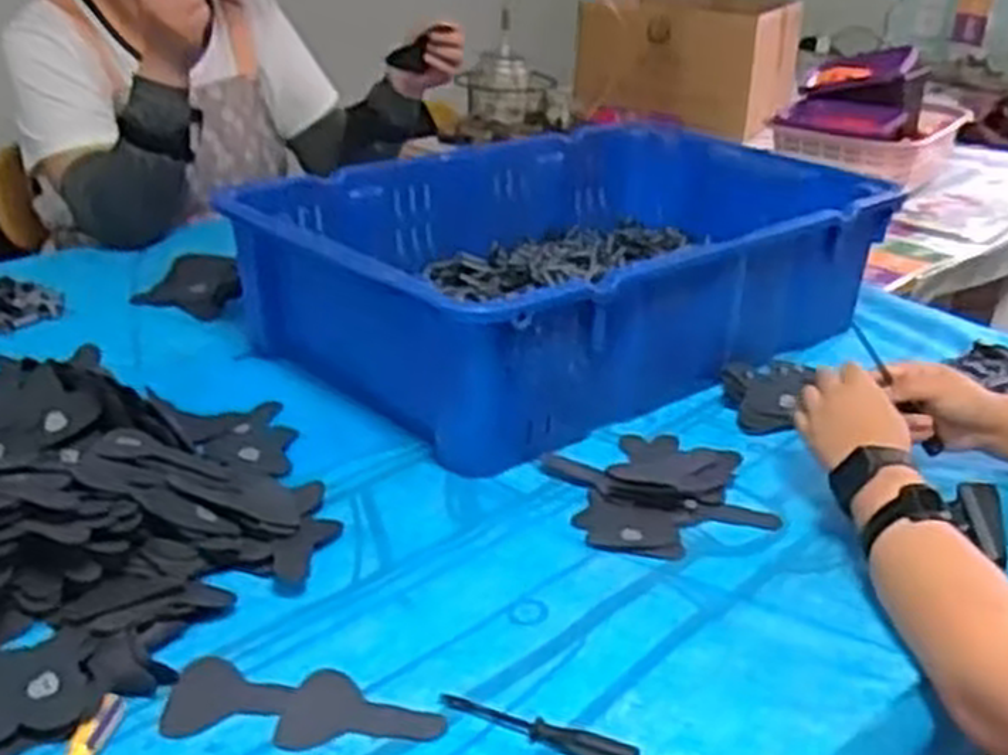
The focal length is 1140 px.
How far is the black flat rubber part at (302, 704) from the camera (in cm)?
72.3
